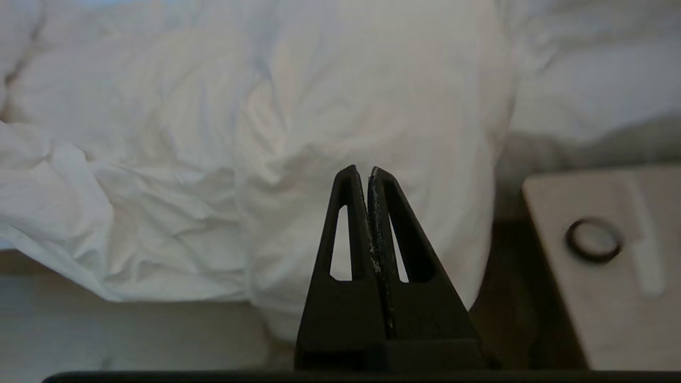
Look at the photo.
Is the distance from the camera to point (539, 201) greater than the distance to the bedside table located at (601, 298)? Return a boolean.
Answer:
True
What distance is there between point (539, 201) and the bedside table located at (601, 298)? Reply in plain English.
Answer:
The bedside table located at (601, 298) lies at a distance from point (539, 201) of about 13.6 cm.
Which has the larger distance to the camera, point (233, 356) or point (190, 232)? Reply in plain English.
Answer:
Depth comparison of point (233, 356) and point (190, 232): the farther is point (233, 356).
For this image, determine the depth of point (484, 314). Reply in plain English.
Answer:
The camera sees point (484, 314) at a depth of 83.9 cm.
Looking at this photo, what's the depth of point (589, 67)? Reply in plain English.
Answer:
Point (589, 67) appears at a camera distance of 49.0 cm.
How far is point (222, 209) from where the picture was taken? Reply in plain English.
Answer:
In this image, the depth of point (222, 209) is roughly 49.2 cm.
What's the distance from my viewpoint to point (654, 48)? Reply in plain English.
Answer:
The z-distance from the camera to point (654, 48) is 49.2 cm.
